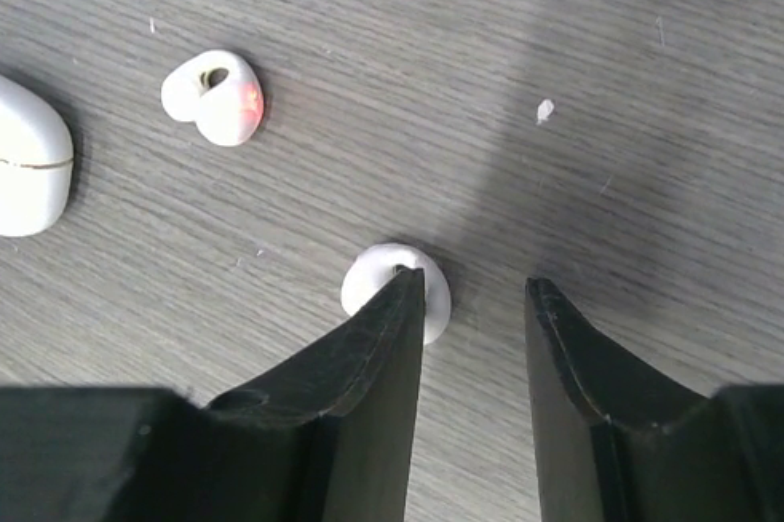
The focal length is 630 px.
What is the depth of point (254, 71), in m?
0.163
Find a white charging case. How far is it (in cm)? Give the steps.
Location: (21, 142)
Endpoints: (21, 87), (21, 235)
Span in the image = 235 − 87 = 148 px
Actual span ≈ 4.4 cm
Depth = focal length × actual span ÷ span in the image = 630 × 4.4 ÷ 148 = 18.7 cm
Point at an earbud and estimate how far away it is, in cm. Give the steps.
Location: (213, 90)
Endpoints: (177, 69), (259, 120)
Span in the image = √((259 − 177)² + (120 − 69)²) = 97 px
Actual span ≈ 2.6 cm
Depth = focal length × actual span ÷ span in the image = 630 × 2.6 ÷ 97 = 16.9 cm
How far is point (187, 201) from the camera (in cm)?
18.1
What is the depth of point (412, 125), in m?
0.152
